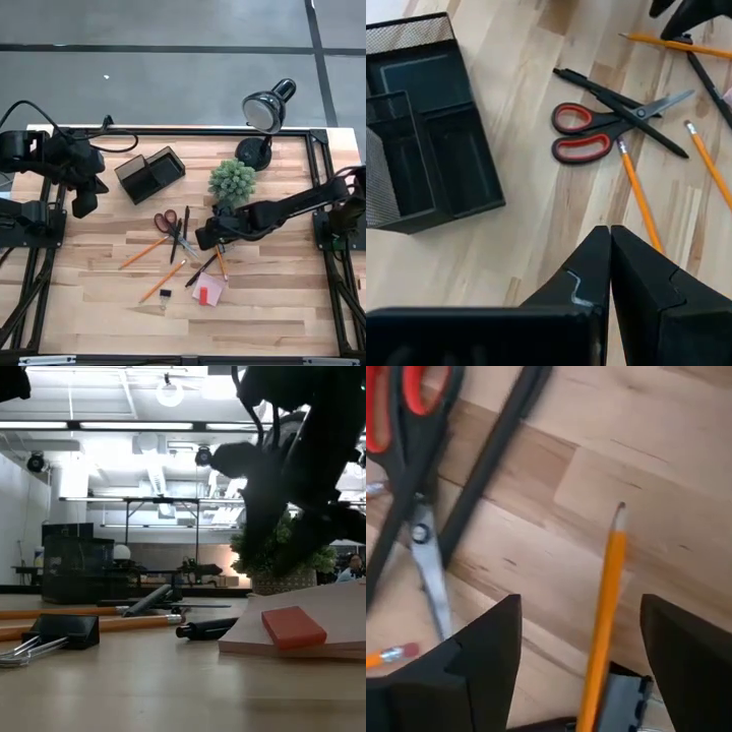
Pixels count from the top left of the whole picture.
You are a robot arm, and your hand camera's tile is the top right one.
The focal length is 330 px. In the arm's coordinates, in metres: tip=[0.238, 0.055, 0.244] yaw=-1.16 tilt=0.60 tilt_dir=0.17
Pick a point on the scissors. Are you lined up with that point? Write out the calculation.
Scissors: pixel (604, 128)
Where the gripper would land if lowered vertically: (556, 258)
Error right in the picture: about 0.053 m
Error up in the picture: about 0.152 m
Picture right, in the arm's axes = (cos(yaw), sin(yaw)) = (cos(-1.16), sin(-1.16)) = (0.399, -0.917)
Picture up, in the arm's axes = (-sin(yaw), cos(yaw)) = (0.917, 0.399)
Move = error right * picture right + error up * picture up = 0.053 * (0.399, -0.917) + 0.152 * (0.917, 0.399) = (0.161, 0.012) m
Target = tip + move = (0.238, 0.055) + (0.161, 0.012) = (0.399, 0.067) m
Distance to move = sqrt(0.161^2 + 0.012^2) = 0.161 m
Lined up (within 0.02 m)? 0.161 >= 0.02, so no
